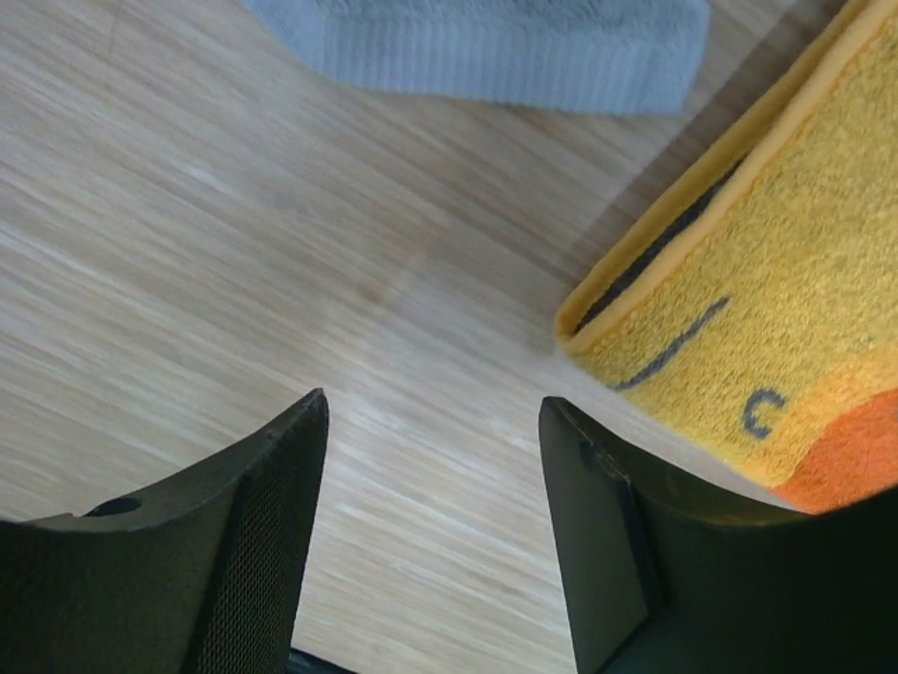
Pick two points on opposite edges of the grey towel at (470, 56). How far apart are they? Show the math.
Physical size ≈ 8.3 cm
Endpoints: (299, 56), (700, 56)
Size in pixels = 700 − 299 = 401 px
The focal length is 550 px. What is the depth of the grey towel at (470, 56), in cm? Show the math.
Distance = focal length × physical size ÷ size in pixels = 550 × 8.3 ÷ 401 = 11.4 cm
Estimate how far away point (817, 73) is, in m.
0.110
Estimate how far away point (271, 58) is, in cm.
12.5
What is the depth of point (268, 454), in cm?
9.9
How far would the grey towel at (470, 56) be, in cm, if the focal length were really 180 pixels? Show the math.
Distance = focal length × physical size ÷ size in pixels = 180 × 8.3 ÷ 401 = 3.7 cm
